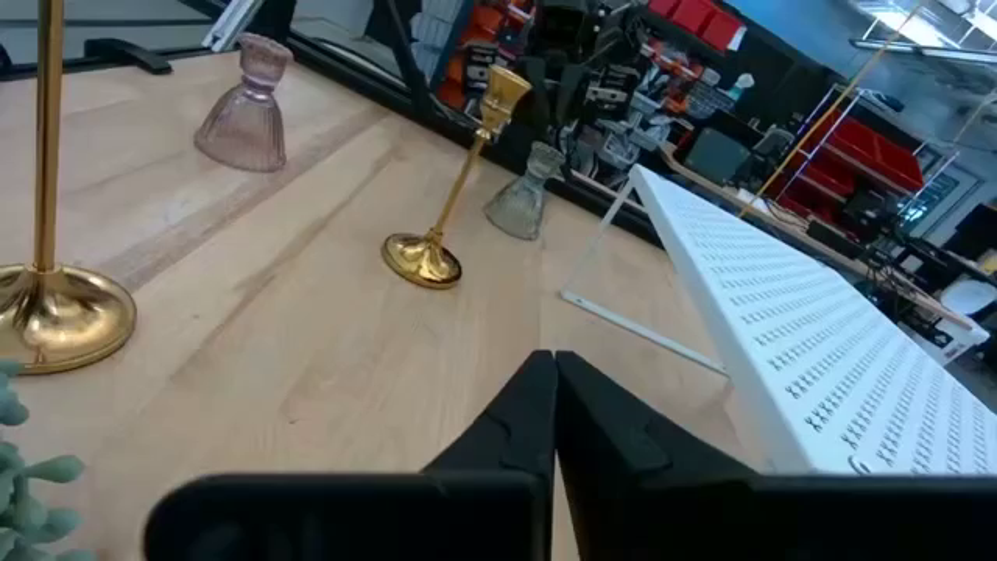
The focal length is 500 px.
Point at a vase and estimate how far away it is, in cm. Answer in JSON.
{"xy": [514, 211], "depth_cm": 55.5}
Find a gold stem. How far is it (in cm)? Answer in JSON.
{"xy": [47, 164], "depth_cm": 19.2}
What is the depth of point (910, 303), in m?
2.41
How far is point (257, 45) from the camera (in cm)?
37.7
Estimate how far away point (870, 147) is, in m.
3.84
